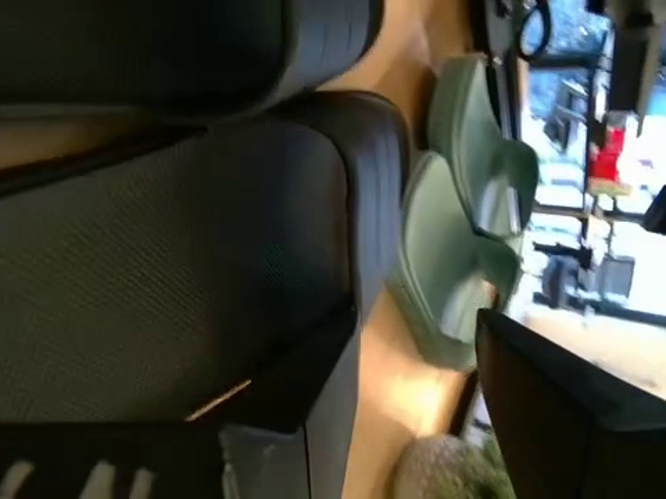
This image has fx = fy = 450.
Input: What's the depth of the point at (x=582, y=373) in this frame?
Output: 6.9cm, roughly.
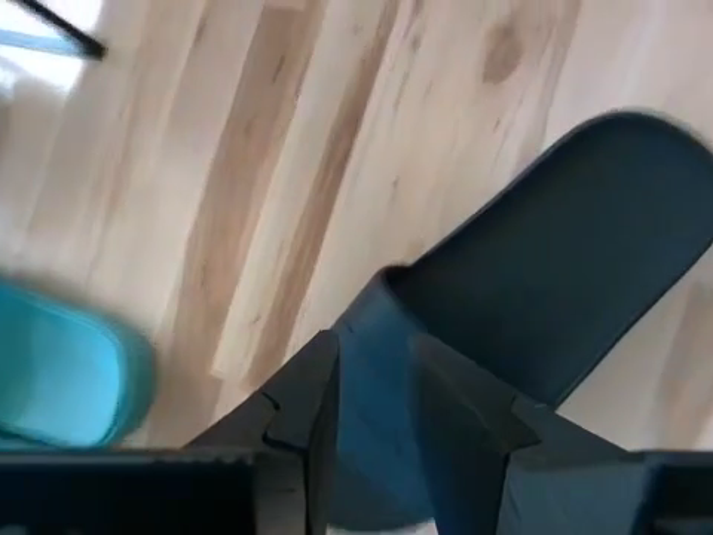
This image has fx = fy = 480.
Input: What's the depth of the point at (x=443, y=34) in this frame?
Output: 26.9cm, roughly.
